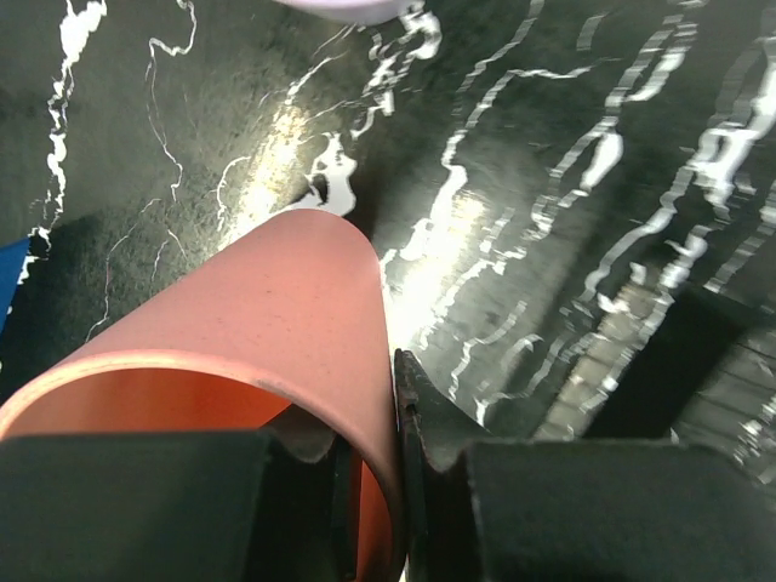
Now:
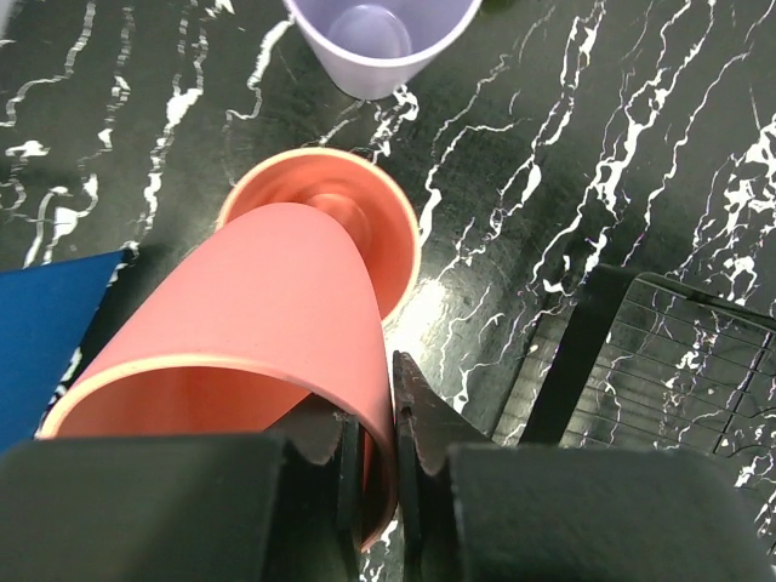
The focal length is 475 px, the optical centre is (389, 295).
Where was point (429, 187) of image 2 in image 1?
[449, 163]
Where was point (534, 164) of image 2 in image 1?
[612, 132]
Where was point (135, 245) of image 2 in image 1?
[45, 233]
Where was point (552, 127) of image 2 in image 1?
[647, 73]
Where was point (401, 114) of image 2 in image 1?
[412, 50]
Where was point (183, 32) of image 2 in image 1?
out of view
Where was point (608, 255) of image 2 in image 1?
[703, 268]
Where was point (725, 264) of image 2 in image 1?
out of view
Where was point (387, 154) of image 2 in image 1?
[388, 112]
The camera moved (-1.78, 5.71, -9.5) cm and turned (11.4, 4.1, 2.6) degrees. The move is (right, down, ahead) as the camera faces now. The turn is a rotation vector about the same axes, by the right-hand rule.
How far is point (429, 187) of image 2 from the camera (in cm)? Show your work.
Same point in image 1: (449, 163)
Lens distortion: small
Without the rotation = (449, 163) rotated by (-11.4, -4.1, -2.6) degrees = (409, 259)
Shift in y = 259 − 187 = 72 px
Pixels from centre = 259 − 295 = -36 px
Depth = (focal length × move down − pixels from centre × move ahead) / shift = (475 × 5.71 − (-36) × (-9.5)) / 72 = (2712.25 − 342) / 72 = 2370.25 / 72 = 32.9 cm
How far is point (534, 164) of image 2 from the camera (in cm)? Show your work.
Same point in image 1: (612, 132)
Lens distortion: small
Without the rotation = (612, 132) rotated by (-11.4, -4.1, -2.6) degrees = (558, 227)
Shift in y = 227 − 164 = 63 px
Pixels from centre = 227 − 295 = -68 px
Depth = (focal length × move down − pixels from centre × move ahead) / shift = (475 × 5.71 − (-68) × (-9.5)) / 63 = (2712.25 − 646) / 63 = 2066.25 / 63 = 32.8 cm
